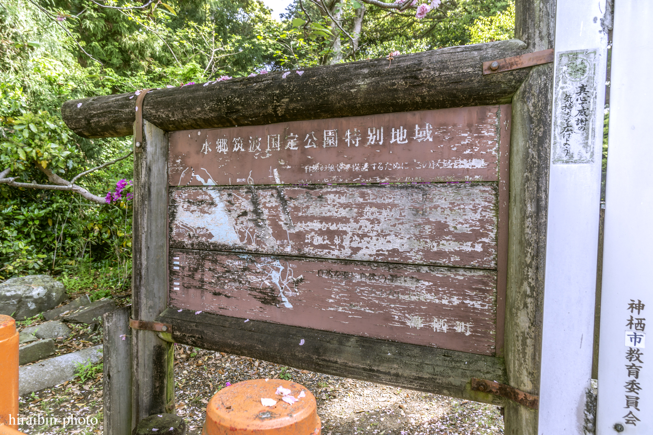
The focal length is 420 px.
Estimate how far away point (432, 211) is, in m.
1.27
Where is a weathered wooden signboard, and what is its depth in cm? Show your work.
Position in the image: (344, 223)
Edge pixels: (136, 227), (544, 215)
Apparent size = √((544 − 136)² + (227 − 215)²) = 408 px
True size ≈ 132.8 cm
Depth = focal length × true size / apparent size = 420 × 132.8 / 408 = 136.7 cm
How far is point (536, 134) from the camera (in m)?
1.11
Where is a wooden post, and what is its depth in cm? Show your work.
Position in the image: (149, 277)
Edge pixels: (149, 123), (149, 413)
Apparent size = 413 − 123 = 290 px
True size ≈ 114.1 cm
Depth = focal length × true size / apparent size = 420 × 114.1 / 290 = 165.2 cm
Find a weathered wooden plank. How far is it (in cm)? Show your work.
Position in the image: (313, 92)
Edge pixels: (65, 118), (528, 69)
Apparent size = √((528 − 65)² + (118 − 69)²) = 466 px
True size ≈ 151.5 cm
Depth = focal length × true size / apparent size = 420 × 151.5 / 466 = 136.5 cm
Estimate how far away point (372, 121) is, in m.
1.34
